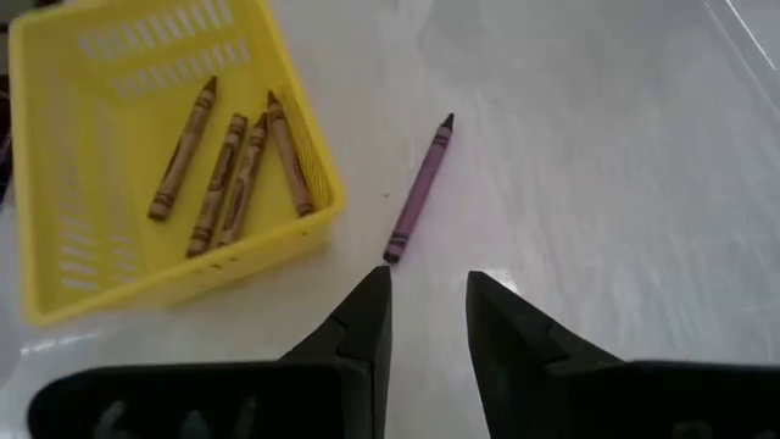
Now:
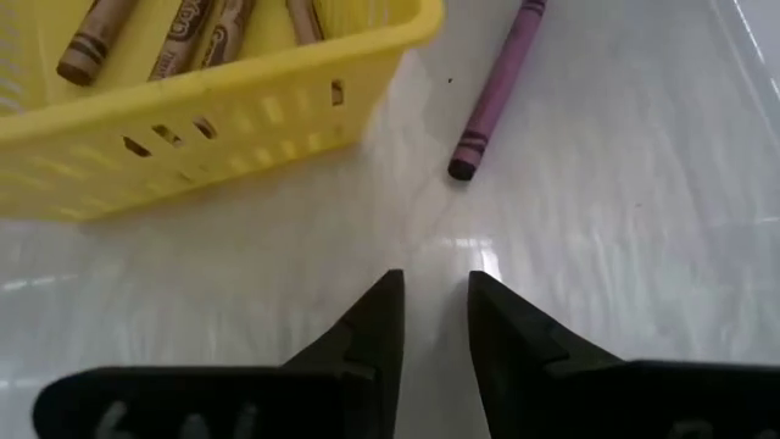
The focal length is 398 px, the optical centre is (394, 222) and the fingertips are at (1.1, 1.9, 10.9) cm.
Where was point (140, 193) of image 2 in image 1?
[201, 287]
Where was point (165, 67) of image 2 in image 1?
[207, 208]
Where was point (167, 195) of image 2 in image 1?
[216, 286]
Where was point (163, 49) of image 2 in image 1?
[206, 197]
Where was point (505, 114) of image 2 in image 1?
[420, 219]
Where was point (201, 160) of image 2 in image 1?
[234, 270]
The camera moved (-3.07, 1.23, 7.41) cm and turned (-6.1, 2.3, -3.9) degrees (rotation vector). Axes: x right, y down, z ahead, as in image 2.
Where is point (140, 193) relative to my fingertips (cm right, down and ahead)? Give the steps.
In image 1: (201, 287)
Lens distortion: small
Without the rotation = (201, 287) rotated by (6.1, -2.3, 3.9) degrees = (180, 231)
Parallax in x = 180 − 140 = 40 px
Pixels from centre = 180 − 394 = -214 px
Depth = (focal length × move right − pixels from centre × move ahead) ÷ parallax = (398 × (-3.07) − (-214) × 7.41) ÷ 40 = (-1221.86 − (-1585.74)) ÷ 40 = 363.88 ÷ 40 = 9.1 cm
Right of the camera = (x − centre x) × depth ÷ focal length = (140 − 394) × 9.1 ÷ 398 = -5.8 cm
Down from the camera = (y − centre y) × depth ÷ focal length = (193 − 222) × 9.1 ÷ 398 = -0.7 cm
From the fingertips = (right, down, depth) − fingertips = (-5.8, -0.7, 9.1) − (1.1, 1.9, 10.9) = (-6.9, -2.6, -1.8) cm
Would closing now pinch that exact spot? no
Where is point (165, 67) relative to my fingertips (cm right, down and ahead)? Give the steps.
In image 1: (207, 208)
Lens distortion: small
Without the rotation = (207, 208) rotated by (6.1, -2.3, 3.9) degrees = (188, 151)
Parallax in y = 151 − 67 = 84 px
Pixels from centre = 151 − 222 = -71 px
Depth = (focal length × move down − pixels from centre × move ahead) ÷ parallax = (398 × 1.23 − (-71) × 7.41) ÷ 84 = (489.54 − (-526.11)) ÷ 84 = 1015.65 ÷ 84 = 12.1 cm
Right of the camera ≈ -7.1 cm
Down from the camera ≈ -4.8 cm
From the fingertips = (right, down, depth) − fingertips = (-7.1, -4.8, 12.1) − (1.1, 1.9, 10.9) = (-8.2, -6.7, 1.2) cm
Would closing now pinch that exact spot? no
